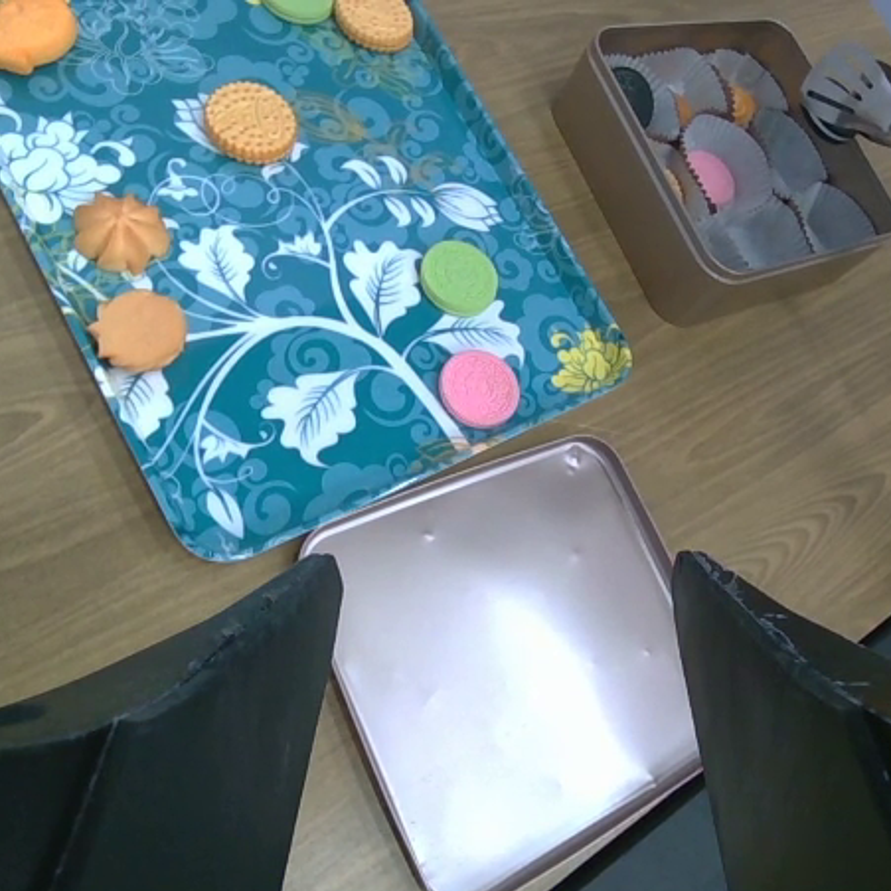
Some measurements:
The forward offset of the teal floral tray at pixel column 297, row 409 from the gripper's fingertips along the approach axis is 7.2 inches.
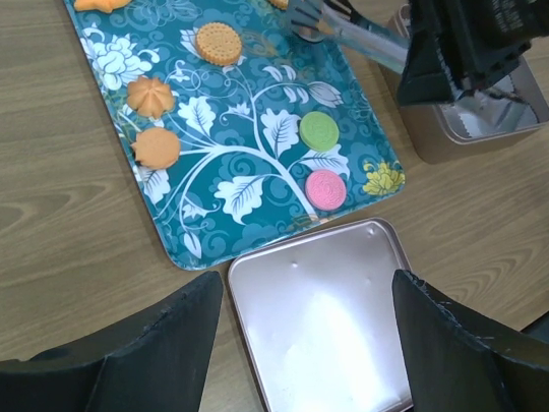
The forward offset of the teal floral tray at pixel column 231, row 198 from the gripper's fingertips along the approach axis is 7.1 inches.
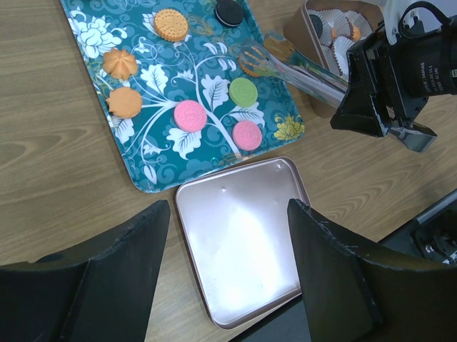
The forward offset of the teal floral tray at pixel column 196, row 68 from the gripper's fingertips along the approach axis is 11.3 inches.
